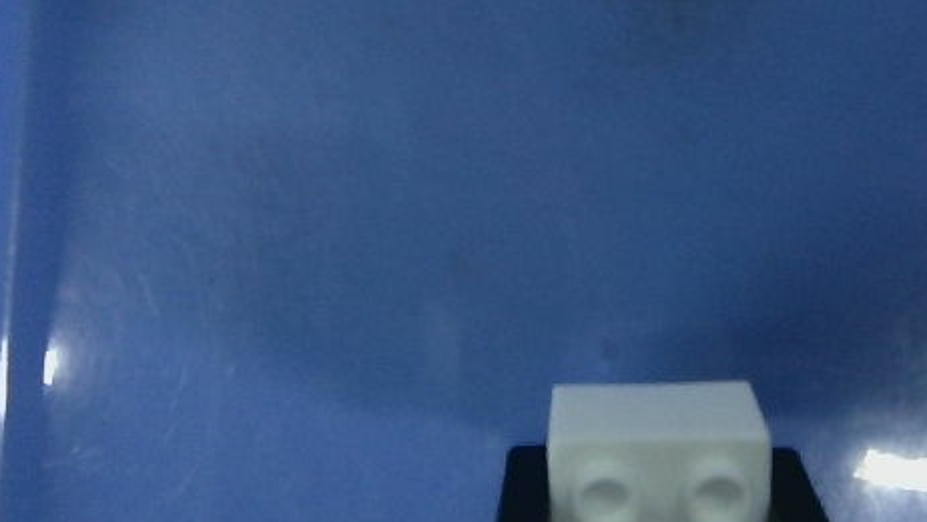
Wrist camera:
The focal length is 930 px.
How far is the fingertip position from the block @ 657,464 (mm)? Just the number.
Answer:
28
